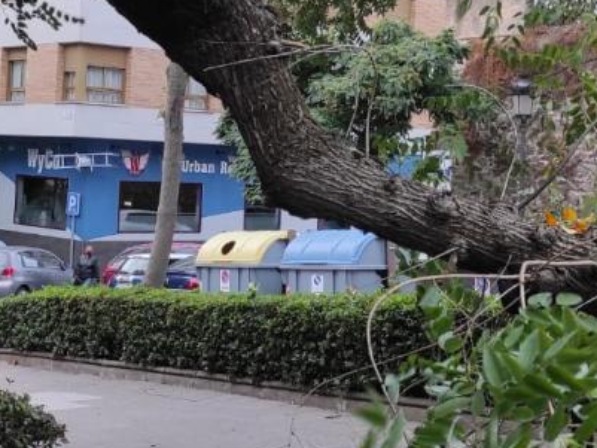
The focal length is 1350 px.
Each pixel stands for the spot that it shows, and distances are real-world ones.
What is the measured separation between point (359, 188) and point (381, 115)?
7601 mm

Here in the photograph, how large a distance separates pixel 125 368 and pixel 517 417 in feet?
42.5

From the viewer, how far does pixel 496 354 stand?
2.10 metres

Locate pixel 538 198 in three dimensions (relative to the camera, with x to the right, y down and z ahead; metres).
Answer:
(0.77, -0.09, 4.42)

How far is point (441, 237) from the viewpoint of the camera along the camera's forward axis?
4.27m

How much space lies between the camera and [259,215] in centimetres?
4165

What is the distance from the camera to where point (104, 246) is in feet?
122

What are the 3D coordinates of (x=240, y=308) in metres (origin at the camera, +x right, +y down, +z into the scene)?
(-0.59, 0.85, 13.65)

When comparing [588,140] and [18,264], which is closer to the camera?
[588,140]

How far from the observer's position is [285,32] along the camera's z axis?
4964 mm

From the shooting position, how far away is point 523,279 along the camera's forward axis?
3156mm

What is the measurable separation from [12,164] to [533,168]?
36937mm

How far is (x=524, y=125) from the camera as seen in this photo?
14.9ft

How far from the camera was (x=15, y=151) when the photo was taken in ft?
132

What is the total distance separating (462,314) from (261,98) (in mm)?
1535

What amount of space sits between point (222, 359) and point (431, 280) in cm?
1083

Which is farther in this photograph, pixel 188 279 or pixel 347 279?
pixel 188 279

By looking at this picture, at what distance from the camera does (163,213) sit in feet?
60.0

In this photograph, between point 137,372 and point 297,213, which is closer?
point 297,213

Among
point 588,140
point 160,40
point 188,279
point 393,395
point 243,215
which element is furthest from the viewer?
point 243,215

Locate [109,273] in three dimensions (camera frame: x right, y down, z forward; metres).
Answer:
(-3.81, 0.98, 27.11)

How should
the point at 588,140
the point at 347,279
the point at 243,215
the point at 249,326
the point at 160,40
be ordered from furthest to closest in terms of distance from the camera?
1. the point at 243,215
2. the point at 347,279
3. the point at 249,326
4. the point at 160,40
5. the point at 588,140

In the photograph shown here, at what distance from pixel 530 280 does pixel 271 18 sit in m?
1.74
